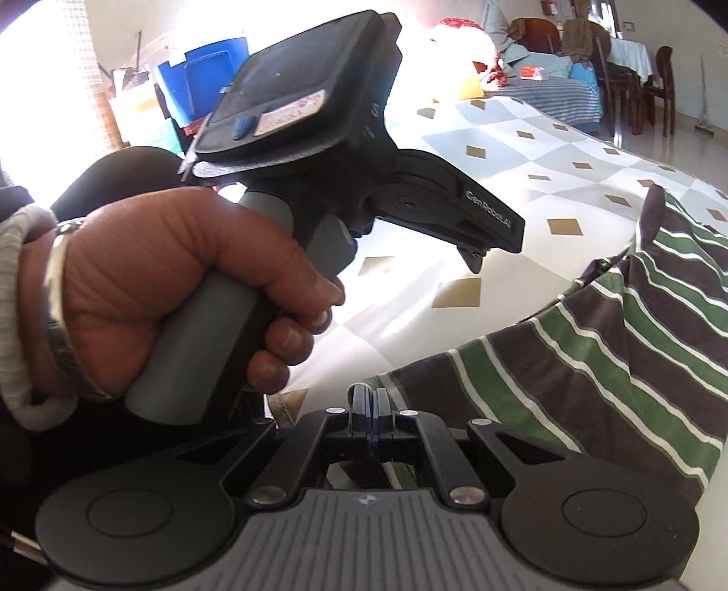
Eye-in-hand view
pixel (381,242) ↔ the blue crate seen at (200,76) distance: 74 centimetres.
pixel (503,444)–pixel (650,244) distance: 35 centimetres.
front-most of the blue crate seen at (200,76), pixel (439,203): Pixel (439,203).
measured depth of pixel (381,242): 49 centimetres.
